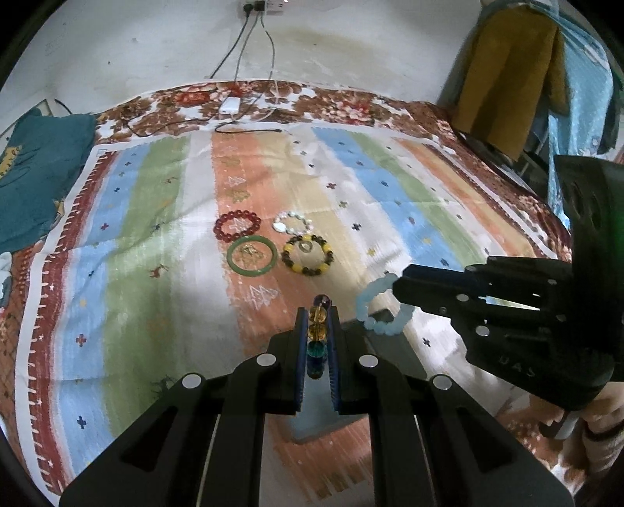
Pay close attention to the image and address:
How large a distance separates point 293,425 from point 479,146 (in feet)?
4.76

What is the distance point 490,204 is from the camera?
671mm

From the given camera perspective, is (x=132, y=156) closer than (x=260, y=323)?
No

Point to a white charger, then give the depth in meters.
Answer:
(230, 105), 0.692 meters

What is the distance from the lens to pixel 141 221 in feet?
1.09

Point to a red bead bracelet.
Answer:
(237, 225)

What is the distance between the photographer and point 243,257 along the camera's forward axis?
0.34 m

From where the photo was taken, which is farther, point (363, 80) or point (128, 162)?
point (363, 80)

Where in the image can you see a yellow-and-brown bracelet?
(308, 256)

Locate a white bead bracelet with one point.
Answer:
[293,222]

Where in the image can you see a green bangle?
(252, 262)

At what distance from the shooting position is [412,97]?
1.06 metres

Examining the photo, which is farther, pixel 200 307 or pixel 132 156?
pixel 132 156

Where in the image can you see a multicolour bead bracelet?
(316, 332)

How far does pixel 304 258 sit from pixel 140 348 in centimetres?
26.1

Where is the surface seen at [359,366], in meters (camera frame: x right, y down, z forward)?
(0.015, 0.037, 0.075)

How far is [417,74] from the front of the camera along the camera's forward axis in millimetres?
941

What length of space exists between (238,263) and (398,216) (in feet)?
1.07

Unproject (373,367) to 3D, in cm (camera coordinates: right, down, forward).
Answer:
(1.9, 3.7, 7.4)

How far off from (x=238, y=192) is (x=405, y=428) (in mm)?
437

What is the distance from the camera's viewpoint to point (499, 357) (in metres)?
0.07

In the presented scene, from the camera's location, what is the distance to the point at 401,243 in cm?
41.6

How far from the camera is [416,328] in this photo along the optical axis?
301 mm
